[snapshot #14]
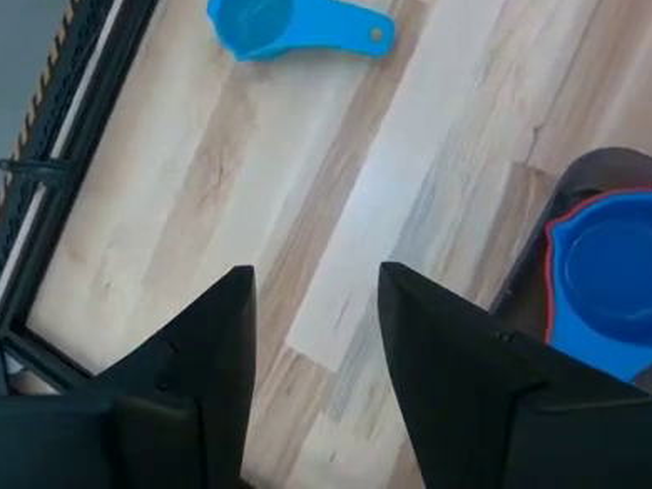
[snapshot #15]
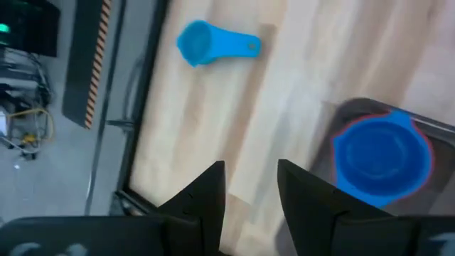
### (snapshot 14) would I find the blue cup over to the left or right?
right

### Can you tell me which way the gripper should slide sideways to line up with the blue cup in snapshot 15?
right

